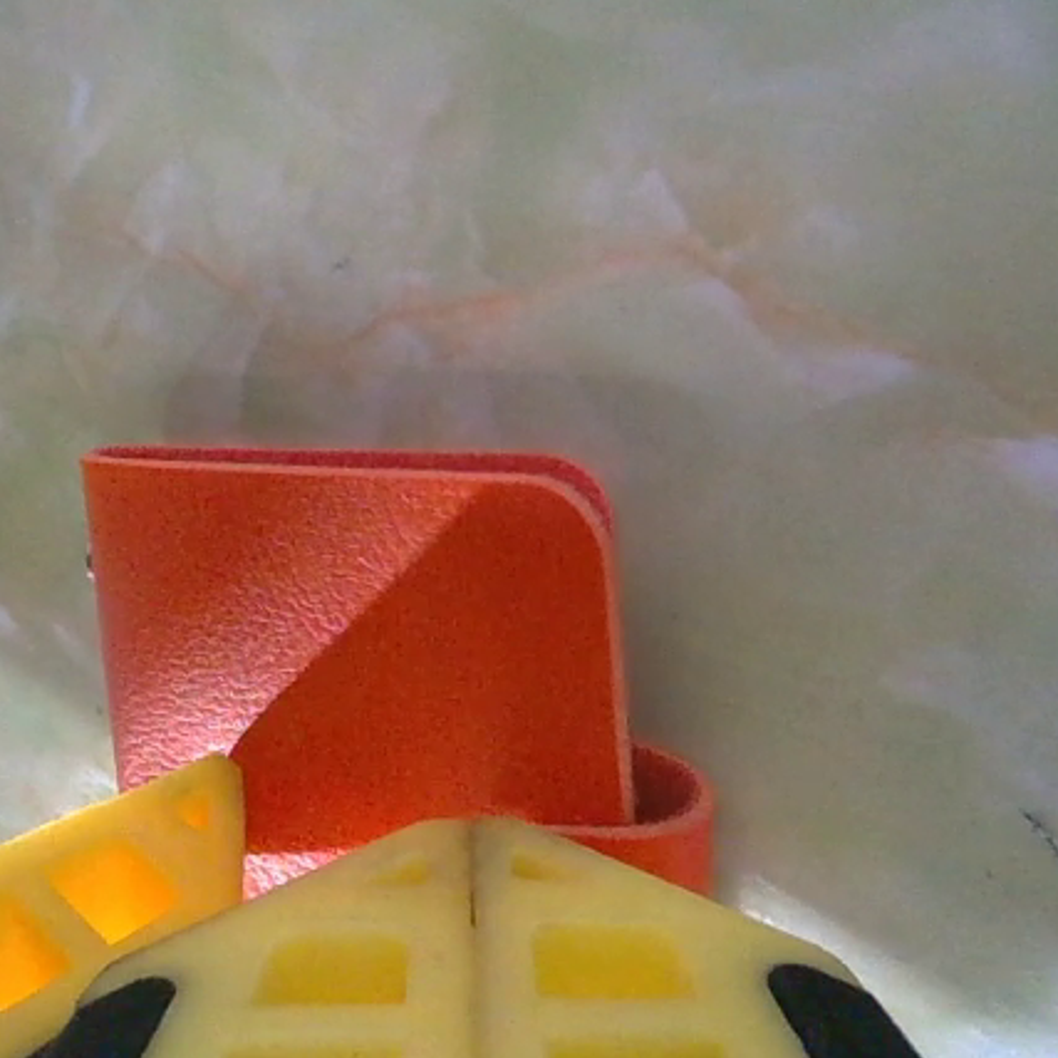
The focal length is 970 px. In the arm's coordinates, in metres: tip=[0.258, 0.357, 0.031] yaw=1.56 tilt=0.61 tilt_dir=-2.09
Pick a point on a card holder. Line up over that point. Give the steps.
Card holder: pixel (360, 625)
Going straight down, the gripper lands at: (556, 789)
Error right in the picture ≈ -0.016 m
Error up in the picture ≈ 0.021 m
Picture right, in the arm's axes = (cos(yaw), sin(yaw)) = (cos(1.56), sin(1.56)) = (0.011, 1.000)
Picture up, in the arm's axes = (-sin(yaw), cos(yaw)) = (-1.000, 0.011)
Move = error right × picture right + error up × picture up = -0.016 × (0.011, 1.000) + 0.021 × (-1.000, 0.011) = (-0.021, -0.016) m
New position = tip + move = (0.258, 0.357) + (-0.021, -0.016) = (0.237, 0.341) m
Length of the move = √((-0.021)² + (-0.016)²) = 0.026 m
Already lined up (within 0.02 m)? 0.026 ≥ 0.02, so no
